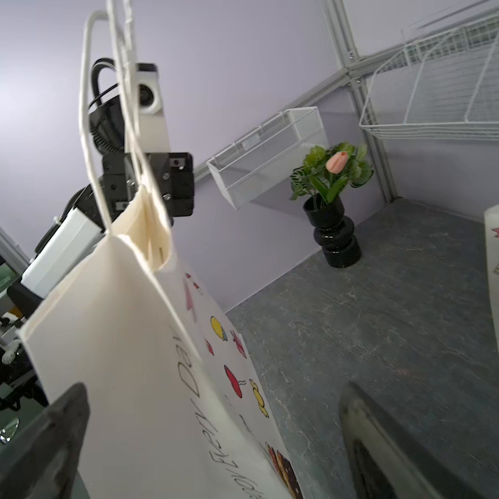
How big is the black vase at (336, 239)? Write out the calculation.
Physical size ≈ 18.4 cm
Edges: (322, 201), (347, 266)
Size in the image = √((347 - 322)² + (266 - 201)²) = 70 px
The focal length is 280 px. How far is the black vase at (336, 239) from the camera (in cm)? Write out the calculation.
Depth = focal length · physical size / size in the image = 280 · 18.4 / 70 = 73.6 cm
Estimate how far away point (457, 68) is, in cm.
51.0
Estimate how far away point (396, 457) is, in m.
0.067
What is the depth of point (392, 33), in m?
0.597
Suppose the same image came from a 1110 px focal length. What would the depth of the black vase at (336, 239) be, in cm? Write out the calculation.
Depth = focal length · physical size / size in the image = 1110 · 18.4 / 70 = 291.8 cm
